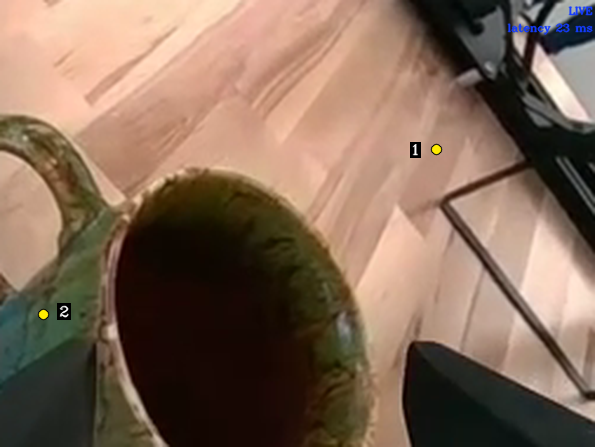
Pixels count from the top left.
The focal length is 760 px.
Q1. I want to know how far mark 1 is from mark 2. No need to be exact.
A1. 421 millimeters

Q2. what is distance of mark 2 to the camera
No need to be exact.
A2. 207 millimeters

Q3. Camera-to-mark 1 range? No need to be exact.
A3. 583 millimeters

